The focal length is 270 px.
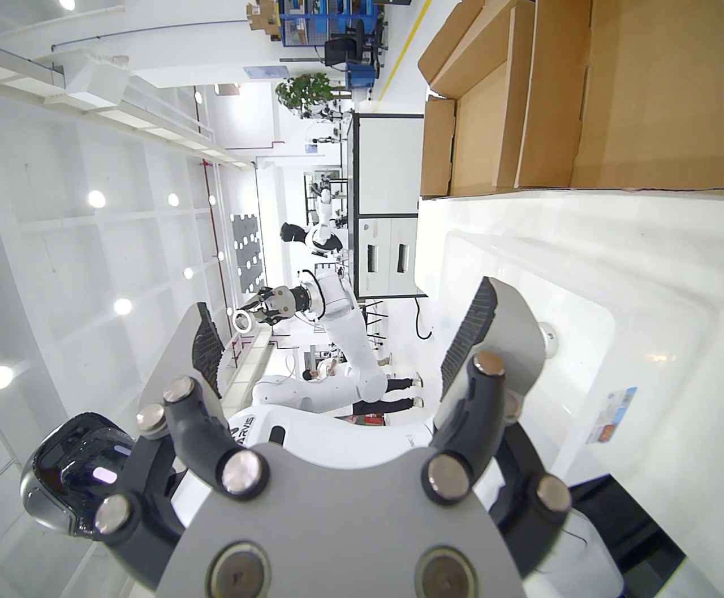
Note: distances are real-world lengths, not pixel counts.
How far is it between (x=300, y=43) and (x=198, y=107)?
3.215 meters

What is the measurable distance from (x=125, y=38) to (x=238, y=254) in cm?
423.1

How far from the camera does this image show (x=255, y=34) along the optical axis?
3.266m

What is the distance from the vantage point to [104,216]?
3.753 m

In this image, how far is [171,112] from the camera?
183.74 inches

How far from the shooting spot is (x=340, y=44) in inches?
135.81

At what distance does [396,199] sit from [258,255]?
6.150 metres

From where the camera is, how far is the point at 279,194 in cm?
623.2

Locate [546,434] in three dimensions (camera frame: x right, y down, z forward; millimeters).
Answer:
(267, 189, 343)

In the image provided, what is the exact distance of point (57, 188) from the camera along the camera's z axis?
10.266 feet

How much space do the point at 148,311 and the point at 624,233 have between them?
5648 mm

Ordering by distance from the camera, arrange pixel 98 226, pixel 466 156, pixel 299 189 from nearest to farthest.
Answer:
1. pixel 466 156
2. pixel 98 226
3. pixel 299 189

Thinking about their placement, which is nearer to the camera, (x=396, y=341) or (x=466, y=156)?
(x=466, y=156)

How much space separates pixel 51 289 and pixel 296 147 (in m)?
4.860

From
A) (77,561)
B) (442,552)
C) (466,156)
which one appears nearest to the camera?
(442,552)

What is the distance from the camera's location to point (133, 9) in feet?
9.459

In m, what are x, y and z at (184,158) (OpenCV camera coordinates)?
(-3.271, -2.707, 5.423)

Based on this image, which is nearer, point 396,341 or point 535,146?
point 535,146

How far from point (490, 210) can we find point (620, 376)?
0.361 metres

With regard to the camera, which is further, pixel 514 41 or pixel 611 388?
pixel 514 41

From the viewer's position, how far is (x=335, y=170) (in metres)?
5.976

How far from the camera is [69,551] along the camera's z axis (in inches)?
102.83

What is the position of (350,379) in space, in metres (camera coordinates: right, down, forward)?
(0.010, 0.245, 0.759)
